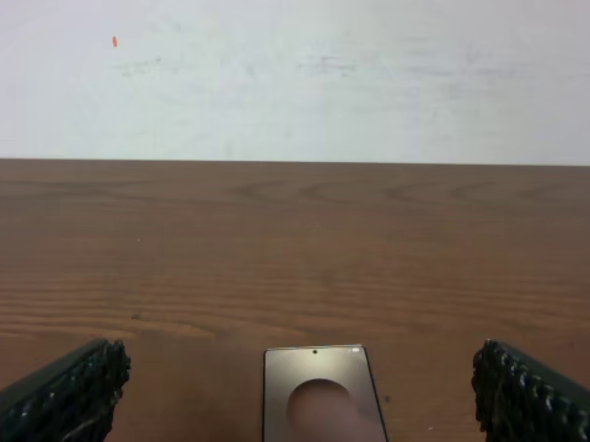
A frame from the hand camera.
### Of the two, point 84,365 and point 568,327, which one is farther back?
point 568,327

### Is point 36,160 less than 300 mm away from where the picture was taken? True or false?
false

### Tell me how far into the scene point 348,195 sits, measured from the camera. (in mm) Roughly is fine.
around 529 mm

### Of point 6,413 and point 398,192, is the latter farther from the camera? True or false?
true

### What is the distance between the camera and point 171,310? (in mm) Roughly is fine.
around 339 mm

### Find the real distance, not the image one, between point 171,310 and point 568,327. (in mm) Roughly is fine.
around 339 mm

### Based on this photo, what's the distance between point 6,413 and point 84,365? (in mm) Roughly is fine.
around 20 mm

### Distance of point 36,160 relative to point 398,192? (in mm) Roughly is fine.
around 529 mm

